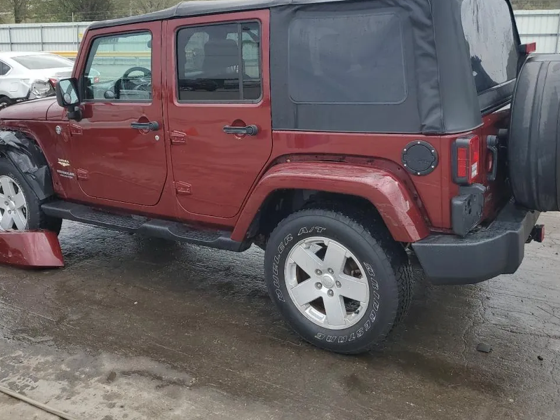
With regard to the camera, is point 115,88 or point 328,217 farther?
point 115,88

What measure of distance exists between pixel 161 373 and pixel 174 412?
39 centimetres

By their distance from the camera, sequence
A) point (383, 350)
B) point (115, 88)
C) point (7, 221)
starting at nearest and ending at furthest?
1. point (383, 350)
2. point (115, 88)
3. point (7, 221)

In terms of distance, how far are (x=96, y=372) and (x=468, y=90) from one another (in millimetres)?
2590

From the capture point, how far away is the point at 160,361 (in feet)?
11.6

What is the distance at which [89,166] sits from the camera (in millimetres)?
4641

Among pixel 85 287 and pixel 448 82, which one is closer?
pixel 448 82

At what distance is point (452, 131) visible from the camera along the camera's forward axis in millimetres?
3029

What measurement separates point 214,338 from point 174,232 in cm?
82

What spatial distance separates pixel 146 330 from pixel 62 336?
537 mm

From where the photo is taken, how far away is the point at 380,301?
3259 millimetres

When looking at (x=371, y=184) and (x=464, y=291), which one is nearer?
(x=371, y=184)

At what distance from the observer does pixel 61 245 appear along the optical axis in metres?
5.59

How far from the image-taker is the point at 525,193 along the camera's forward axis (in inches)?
128

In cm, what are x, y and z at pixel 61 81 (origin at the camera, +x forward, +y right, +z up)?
(442, -165, 97)

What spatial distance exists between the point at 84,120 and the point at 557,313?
12.1 feet

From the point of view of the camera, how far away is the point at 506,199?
146 inches

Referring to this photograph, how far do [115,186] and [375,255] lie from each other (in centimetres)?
226

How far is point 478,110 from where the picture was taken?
3.17m

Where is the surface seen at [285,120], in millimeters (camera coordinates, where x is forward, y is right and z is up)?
(3499, 33, 530)

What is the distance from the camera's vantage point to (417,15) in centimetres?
303

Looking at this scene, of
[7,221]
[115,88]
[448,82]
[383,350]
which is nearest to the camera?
[448,82]

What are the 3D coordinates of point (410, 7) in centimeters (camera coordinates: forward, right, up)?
(304, 68, 105)
